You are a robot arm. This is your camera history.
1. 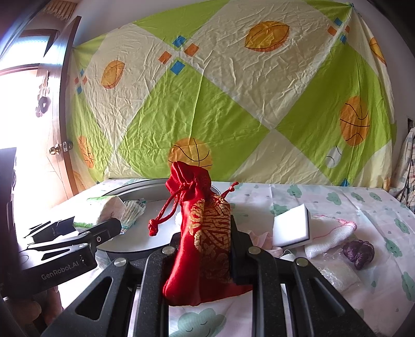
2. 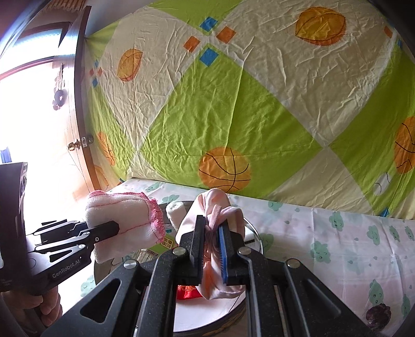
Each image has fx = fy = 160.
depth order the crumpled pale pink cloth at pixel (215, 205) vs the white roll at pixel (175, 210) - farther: white roll
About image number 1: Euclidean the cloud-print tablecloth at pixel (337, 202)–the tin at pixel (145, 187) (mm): 504
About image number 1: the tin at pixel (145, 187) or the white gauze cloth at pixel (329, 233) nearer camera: white gauze cloth
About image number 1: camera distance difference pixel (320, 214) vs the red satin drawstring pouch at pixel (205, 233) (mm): 194
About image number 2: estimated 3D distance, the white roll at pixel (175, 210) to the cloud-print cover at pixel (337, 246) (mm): 341
